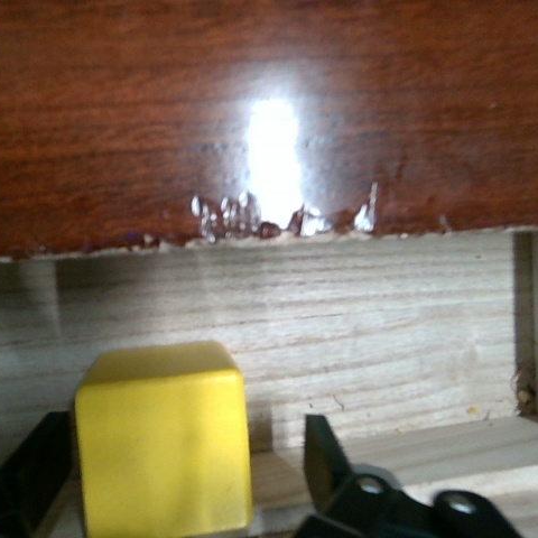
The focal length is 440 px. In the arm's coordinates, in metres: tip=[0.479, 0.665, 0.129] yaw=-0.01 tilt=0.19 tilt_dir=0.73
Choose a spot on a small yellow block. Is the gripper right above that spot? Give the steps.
Small yellow block: at (163, 438)
Going straight down, the gripper lands at: (191, 428)
Offset right in the picture: about -0.011 m
Offset up in the picture: about 0.012 m (as if seen from straight overhead; perspective puts the point's pixel below the landing spot)
Picture right, in the arm's axes = (cos(yaw), sin(yaw)) = (cos(-0.01), sin(-0.01)) = (1.000, -0.010)
Picture up, in the arm's axes = (-sin(yaw), cos(yaw)) = (0.010, 1.000)
Move = offset right * picture right + offset up * picture up = -0.011 * (1.000, -0.010) + 0.012 * (0.010, 1.000) = (-0.011, 0.012) m
Goal = tip + move = (0.479, 0.665) + (-0.011, 0.012) = (0.468, 0.677) m
Distance to move = sqrt((-0.011)^2 + 0.012^2) = 0.016 m
Lined up (within 0.02 m)? 0.016 < 0.02, so yes
